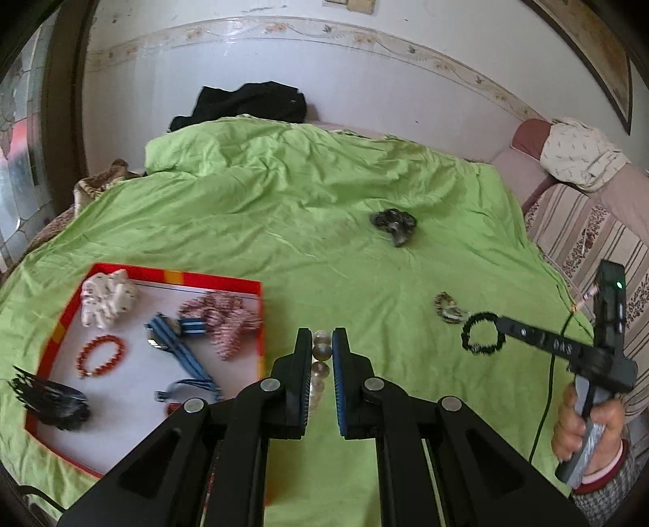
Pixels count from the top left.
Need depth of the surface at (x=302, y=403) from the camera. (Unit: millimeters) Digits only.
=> 73
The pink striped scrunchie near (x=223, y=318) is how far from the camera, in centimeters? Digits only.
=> 25.6
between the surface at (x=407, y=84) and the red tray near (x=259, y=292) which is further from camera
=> surface at (x=407, y=84)
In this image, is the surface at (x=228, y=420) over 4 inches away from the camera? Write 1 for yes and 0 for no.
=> 0
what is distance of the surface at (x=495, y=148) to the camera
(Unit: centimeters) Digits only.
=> 80.0
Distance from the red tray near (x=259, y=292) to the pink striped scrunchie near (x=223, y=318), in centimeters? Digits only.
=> 7.0
